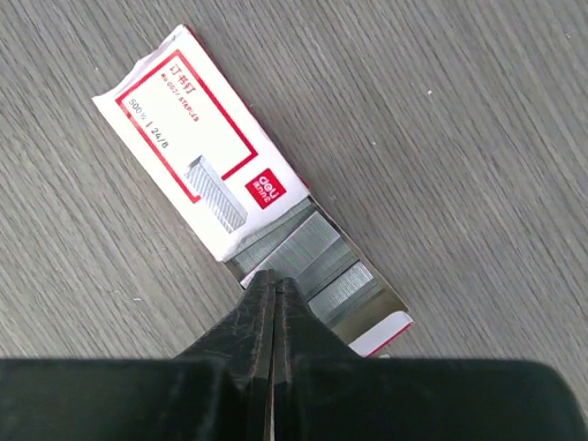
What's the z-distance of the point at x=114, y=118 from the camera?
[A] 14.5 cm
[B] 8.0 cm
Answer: [A] 14.5 cm
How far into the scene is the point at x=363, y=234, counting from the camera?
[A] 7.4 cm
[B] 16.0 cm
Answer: [B] 16.0 cm
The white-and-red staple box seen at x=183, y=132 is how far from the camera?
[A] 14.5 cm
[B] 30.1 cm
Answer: [A] 14.5 cm
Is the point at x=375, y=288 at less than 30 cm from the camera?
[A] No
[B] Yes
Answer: [B] Yes
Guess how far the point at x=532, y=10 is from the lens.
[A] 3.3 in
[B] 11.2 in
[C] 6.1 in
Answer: [C] 6.1 in
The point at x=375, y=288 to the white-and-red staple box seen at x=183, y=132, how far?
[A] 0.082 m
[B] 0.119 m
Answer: [A] 0.082 m
